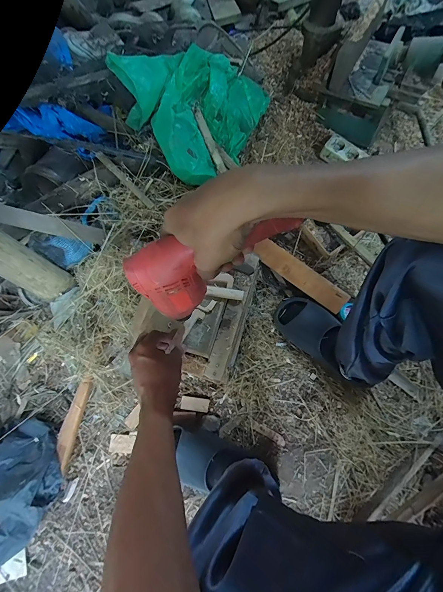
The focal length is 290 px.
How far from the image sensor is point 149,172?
803 millimetres

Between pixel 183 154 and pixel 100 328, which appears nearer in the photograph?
pixel 100 328

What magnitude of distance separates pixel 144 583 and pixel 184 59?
91.5 cm

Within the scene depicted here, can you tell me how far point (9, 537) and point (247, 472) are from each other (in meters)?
0.499

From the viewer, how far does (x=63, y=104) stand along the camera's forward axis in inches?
27.82

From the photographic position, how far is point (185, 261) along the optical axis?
0.271 meters

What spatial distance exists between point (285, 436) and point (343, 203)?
1.920 ft

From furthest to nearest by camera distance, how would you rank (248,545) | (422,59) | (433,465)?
(422,59)
(433,465)
(248,545)

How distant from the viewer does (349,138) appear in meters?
0.800

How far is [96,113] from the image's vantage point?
0.759 meters

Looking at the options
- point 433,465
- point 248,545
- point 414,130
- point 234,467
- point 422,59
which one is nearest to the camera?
point 248,545

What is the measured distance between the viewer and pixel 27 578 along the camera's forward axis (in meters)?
0.568

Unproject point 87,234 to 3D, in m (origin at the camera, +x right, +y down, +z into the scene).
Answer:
(-0.330, -0.152, 0.715)

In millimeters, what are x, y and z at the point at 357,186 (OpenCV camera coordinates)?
(88, -71, 189)

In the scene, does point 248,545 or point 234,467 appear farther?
point 234,467

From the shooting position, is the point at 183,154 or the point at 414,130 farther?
the point at 414,130

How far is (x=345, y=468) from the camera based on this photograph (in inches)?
23.68

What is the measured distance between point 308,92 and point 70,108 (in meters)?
0.619

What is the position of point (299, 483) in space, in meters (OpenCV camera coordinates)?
(0.163, 0.394, 0.611)

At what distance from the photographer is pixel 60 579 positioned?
567 mm

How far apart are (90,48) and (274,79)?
572mm

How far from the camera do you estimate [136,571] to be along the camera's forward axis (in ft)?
0.544

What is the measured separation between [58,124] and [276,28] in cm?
83.2
